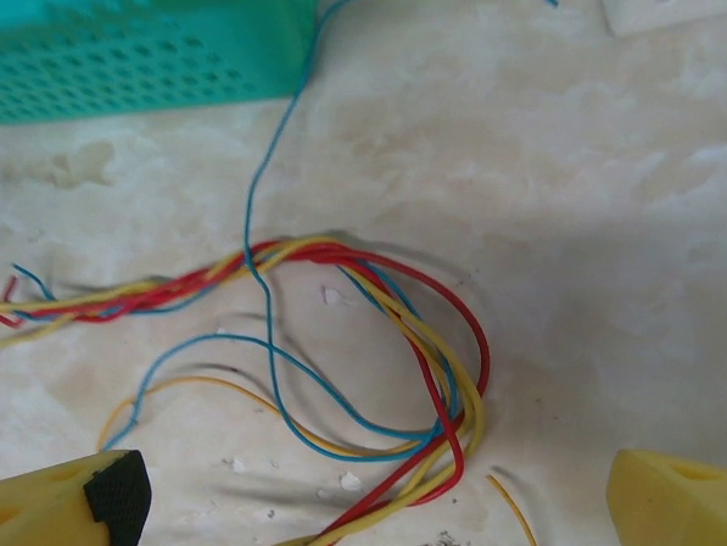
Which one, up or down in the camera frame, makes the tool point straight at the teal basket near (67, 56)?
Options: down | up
up
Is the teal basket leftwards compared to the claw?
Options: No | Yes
Yes
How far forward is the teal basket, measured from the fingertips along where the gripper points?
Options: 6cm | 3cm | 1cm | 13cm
13cm
